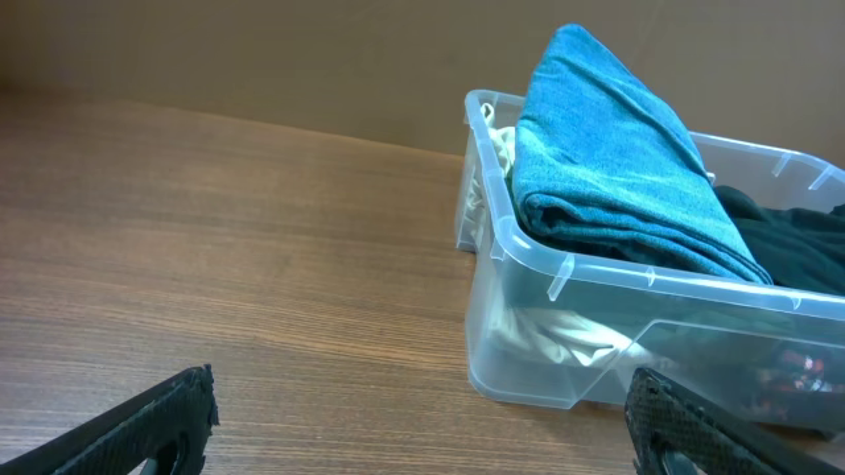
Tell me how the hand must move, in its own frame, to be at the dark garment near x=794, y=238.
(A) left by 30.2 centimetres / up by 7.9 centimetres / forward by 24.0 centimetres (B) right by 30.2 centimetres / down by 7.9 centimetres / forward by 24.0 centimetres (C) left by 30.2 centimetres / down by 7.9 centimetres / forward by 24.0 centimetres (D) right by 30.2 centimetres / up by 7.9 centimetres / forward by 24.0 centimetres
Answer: (B) right by 30.2 centimetres / down by 7.9 centimetres / forward by 24.0 centimetres
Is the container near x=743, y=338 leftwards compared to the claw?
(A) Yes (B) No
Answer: (B) No
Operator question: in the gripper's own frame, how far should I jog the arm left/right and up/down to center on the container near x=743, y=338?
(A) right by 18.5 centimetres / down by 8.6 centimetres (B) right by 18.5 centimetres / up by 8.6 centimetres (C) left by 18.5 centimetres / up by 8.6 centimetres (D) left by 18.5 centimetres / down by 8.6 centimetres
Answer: (A) right by 18.5 centimetres / down by 8.6 centimetres
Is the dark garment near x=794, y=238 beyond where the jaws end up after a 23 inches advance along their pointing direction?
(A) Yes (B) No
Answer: (B) No
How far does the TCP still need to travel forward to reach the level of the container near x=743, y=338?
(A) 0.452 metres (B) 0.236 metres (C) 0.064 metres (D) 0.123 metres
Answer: (D) 0.123 metres
